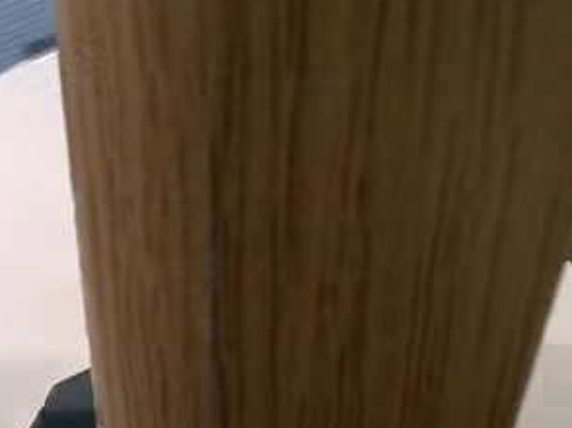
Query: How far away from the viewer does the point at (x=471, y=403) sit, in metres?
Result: Looks like 0.055 m.
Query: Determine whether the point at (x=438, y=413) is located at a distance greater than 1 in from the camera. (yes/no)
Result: yes
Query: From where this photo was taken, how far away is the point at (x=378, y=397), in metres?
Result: I'd estimate 0.053 m.
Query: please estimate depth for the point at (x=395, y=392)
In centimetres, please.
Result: Somewhere near 5.3 cm.
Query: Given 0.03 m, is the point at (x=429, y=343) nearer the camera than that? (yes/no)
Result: no
